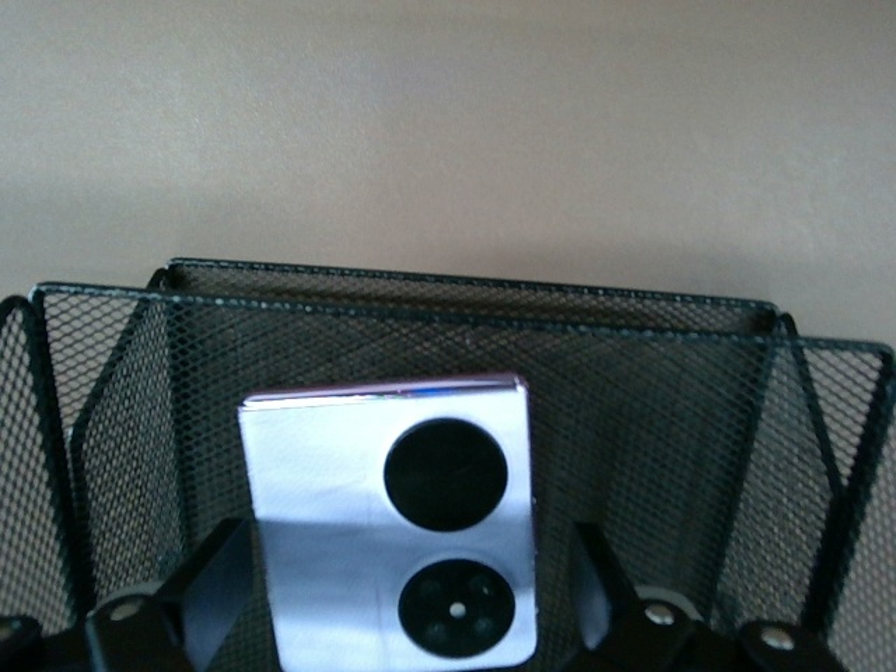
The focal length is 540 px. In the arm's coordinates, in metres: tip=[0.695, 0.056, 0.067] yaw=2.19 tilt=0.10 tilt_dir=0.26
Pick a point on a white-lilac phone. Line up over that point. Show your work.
White-lilac phone: at (391, 539)
Where the gripper would land: (415, 535)
Gap right in the picture: about -0.005 m
Gap up in the picture: about 0.011 m
Picture right, in the arm's axes = (cos(yaw), sin(yaw)) = (cos(2.19), sin(2.19)) = (-0.580, 0.814)
Picture up, in the arm's axes = (-sin(yaw), cos(yaw)) = (-0.814, -0.580)
Move = gap right * picture right + gap up * picture up = -0.005 * (-0.580, 0.814) + 0.011 * (-0.814, -0.580) = (-0.006, -0.010) m
Target = tip + move = (0.695, 0.056) + (-0.006, -0.010) = (0.689, 0.046) m
Distance to move = sqrt((-0.006)^2 + (-0.010)^2) = 0.012 m
Lined up before moving (within 0.02 m)? 0.012 < 0.02, so yes
